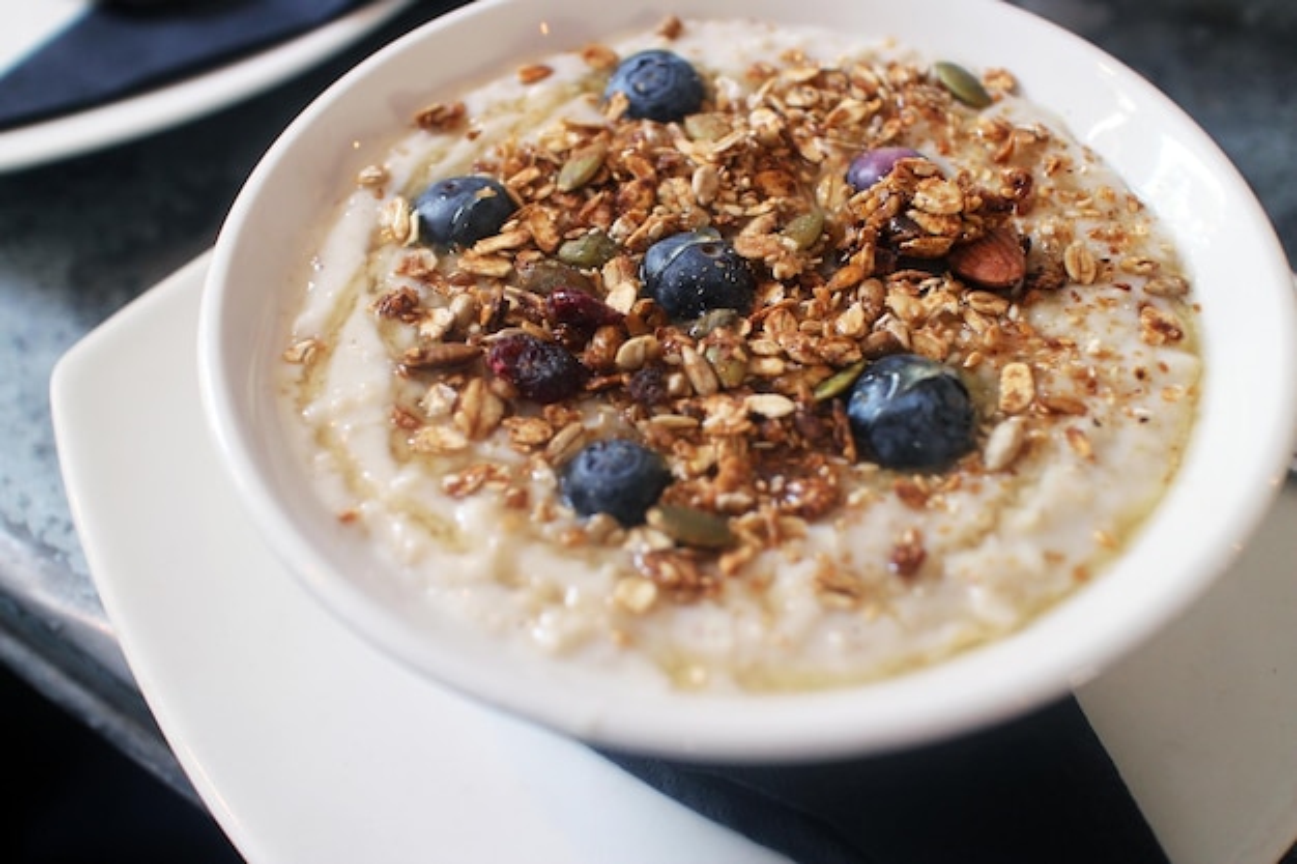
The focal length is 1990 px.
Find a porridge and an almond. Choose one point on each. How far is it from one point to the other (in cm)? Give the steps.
Porridge: at (742, 355), depth: about 27.1 cm
Almond: at (991, 260), depth: about 28.1 cm
Gap in the image plane: about 3.8 cm
Depth gap = 28.1 - 27.1 = 1.0 cm
Straight-line distance = sqrt(gap in the image plane^2 + depth gap^2) = sqrt(3.8^2 + 1.0^2) = 3.9 cm
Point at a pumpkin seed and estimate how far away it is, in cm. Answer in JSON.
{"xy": [693, 527], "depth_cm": 25.0}
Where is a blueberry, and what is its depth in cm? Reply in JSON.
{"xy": [910, 413], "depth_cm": 25.7}
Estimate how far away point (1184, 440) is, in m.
0.264
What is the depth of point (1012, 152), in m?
0.302
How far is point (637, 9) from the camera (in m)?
0.334
